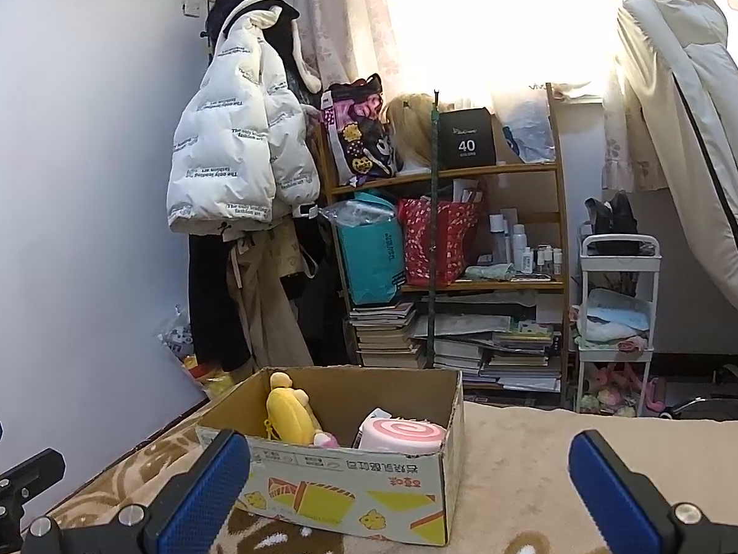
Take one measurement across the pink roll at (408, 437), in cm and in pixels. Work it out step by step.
Actual span ≈ 6.6 cm
Edge pixels: (363, 433), (442, 441)
Span in pixels = sqrt((442 - 363)^2 + (441 - 433)^2) = 79 px
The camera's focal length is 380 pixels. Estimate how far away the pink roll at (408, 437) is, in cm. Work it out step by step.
Distance from the camera = focal length * actual span / span in pixels = 380 * 6.6 / 79 = 31.7 cm
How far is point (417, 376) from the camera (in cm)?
39.5
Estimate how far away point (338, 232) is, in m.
1.07
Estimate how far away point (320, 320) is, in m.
1.30
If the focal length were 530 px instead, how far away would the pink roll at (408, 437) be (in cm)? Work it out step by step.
Distance from the camera = focal length * actual span / span in pixels = 530 * 6.6 / 79 = 44.3 cm
